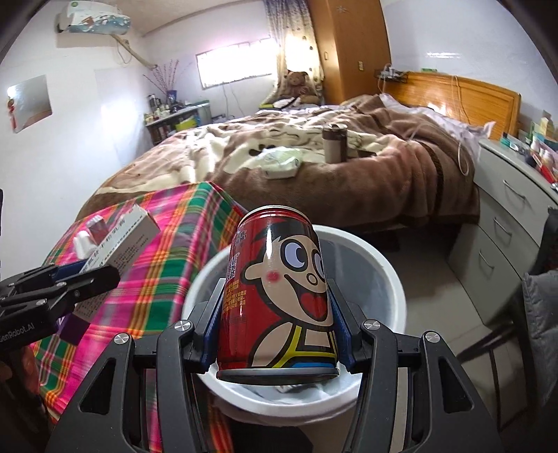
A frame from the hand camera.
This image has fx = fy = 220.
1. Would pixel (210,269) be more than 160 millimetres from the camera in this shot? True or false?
True
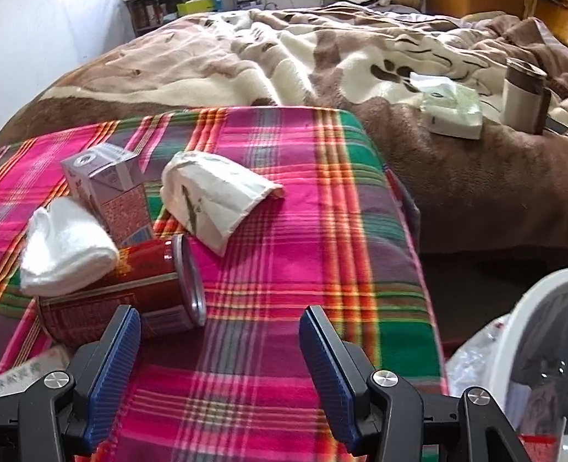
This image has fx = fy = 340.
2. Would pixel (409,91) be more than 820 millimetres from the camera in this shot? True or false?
False
